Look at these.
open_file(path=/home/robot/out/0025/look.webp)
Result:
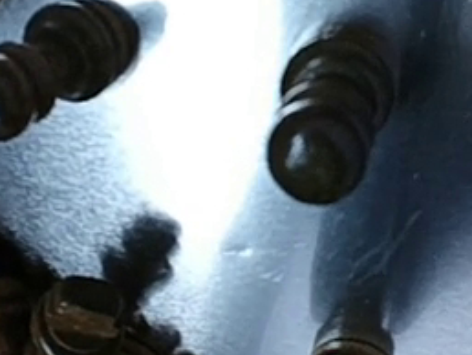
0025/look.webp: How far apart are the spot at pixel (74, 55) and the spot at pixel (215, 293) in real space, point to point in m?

0.049

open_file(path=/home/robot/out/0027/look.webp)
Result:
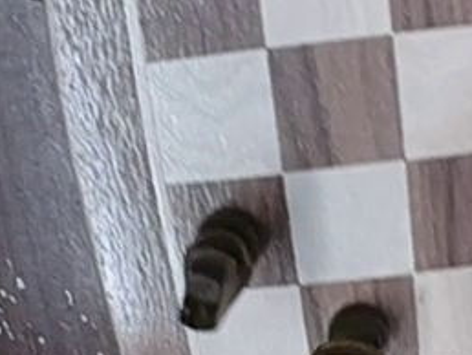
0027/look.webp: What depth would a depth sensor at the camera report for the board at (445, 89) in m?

0.138

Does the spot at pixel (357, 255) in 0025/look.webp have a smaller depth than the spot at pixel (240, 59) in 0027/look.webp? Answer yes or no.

yes

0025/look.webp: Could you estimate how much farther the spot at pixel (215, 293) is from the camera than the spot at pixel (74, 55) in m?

0.027

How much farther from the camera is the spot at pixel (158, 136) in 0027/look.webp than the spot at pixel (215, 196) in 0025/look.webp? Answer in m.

0.054

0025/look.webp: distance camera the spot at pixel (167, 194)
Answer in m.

0.102

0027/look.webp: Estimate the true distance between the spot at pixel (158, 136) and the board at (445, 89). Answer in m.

0.070

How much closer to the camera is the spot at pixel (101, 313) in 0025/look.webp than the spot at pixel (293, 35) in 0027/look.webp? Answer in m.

0.046

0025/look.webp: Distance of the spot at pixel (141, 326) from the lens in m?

0.119

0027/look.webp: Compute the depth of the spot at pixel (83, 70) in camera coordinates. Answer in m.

0.152

